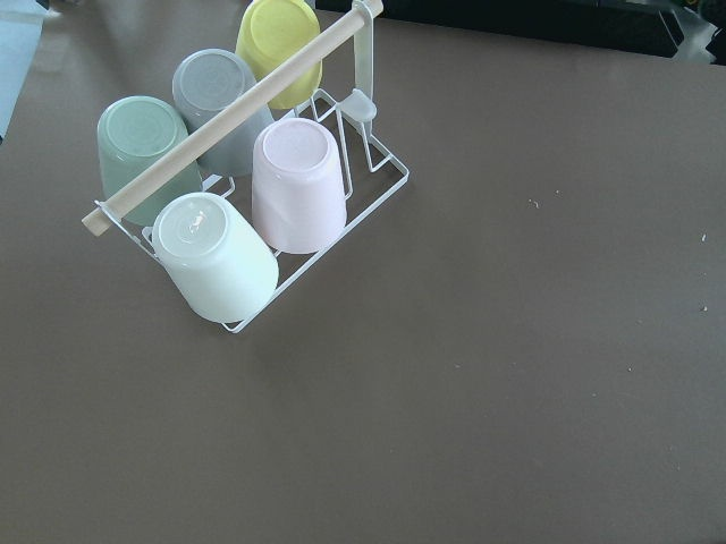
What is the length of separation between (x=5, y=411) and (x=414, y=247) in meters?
0.390

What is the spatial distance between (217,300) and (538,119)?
1.234 ft

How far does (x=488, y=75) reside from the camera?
1.817 feet

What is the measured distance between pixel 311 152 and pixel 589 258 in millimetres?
300

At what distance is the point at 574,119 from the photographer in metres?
0.542

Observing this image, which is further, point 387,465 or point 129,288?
point 129,288

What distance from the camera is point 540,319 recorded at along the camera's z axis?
48.7 centimetres

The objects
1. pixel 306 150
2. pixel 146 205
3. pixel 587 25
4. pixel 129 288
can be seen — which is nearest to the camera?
pixel 306 150

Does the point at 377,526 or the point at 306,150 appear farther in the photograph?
the point at 377,526

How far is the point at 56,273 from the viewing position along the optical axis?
0.488 metres

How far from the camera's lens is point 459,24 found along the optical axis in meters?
0.565

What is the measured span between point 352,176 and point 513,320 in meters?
0.207

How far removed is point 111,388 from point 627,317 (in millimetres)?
470

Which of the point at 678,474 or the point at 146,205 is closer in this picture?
the point at 146,205

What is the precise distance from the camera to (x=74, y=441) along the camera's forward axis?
45.0 centimetres

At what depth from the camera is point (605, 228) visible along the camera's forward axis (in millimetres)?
512

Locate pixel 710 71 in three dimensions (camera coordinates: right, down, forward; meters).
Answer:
(0.371, -0.218, 0.561)

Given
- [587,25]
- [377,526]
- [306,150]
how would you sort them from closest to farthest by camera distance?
[306,150] < [377,526] < [587,25]

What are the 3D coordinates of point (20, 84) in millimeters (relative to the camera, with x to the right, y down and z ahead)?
(-359, -200, 551)

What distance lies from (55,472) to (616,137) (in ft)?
1.999

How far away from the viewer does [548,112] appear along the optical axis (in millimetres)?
544

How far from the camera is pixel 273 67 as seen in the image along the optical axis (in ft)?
1.247

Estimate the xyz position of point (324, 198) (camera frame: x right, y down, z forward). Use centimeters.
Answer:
(-2.7, -5.3, 36.8)
